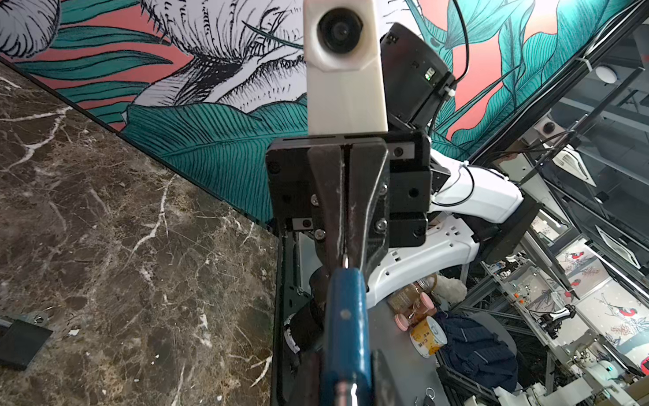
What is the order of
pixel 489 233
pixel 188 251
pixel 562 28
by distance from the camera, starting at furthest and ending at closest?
pixel 562 28 → pixel 188 251 → pixel 489 233

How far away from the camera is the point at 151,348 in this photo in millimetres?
342

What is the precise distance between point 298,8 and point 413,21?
0.726ft

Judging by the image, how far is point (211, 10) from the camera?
52.4 centimetres

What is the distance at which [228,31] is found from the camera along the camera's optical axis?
21.34 inches

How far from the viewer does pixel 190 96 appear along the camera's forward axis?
23.24 inches

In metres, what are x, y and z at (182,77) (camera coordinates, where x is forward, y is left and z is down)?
(0.573, 0.265, -0.222)

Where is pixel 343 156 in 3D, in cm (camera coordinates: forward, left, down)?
(16.3, -1.1, -2.4)

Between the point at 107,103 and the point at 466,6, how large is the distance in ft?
2.321

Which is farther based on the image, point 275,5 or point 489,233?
point 275,5

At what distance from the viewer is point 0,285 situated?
0.292 m

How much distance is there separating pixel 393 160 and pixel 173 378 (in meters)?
0.325

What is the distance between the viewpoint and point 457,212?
1.159 feet

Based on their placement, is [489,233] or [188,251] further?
[188,251]

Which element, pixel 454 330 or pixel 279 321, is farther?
pixel 454 330

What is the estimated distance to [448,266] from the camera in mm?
430

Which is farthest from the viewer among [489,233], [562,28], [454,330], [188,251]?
[454,330]

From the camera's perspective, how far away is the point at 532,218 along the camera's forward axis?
0.393m

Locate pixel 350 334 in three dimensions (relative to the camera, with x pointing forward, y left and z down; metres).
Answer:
(0.082, -0.007, 0.034)

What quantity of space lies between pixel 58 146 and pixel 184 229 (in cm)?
19.2

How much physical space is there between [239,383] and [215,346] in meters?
0.052

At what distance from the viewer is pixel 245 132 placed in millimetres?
635

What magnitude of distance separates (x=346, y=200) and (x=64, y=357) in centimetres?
31.3
